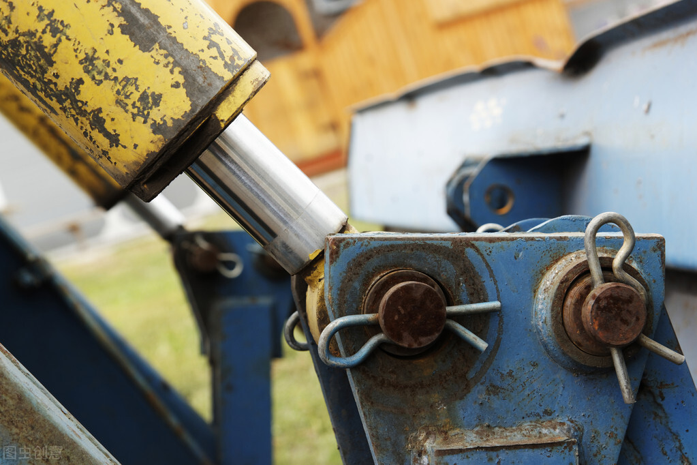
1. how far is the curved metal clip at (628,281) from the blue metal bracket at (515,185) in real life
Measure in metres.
About 0.426 m, straight-line.
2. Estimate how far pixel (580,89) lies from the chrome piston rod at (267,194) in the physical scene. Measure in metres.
0.468 m
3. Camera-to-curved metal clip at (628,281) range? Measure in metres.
The depth is 0.636 m.
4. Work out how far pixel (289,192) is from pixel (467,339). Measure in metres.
~0.158 m
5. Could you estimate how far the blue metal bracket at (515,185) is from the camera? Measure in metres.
Its depth is about 1.054 m.
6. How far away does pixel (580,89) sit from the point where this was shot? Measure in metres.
Depth: 1.005 m.
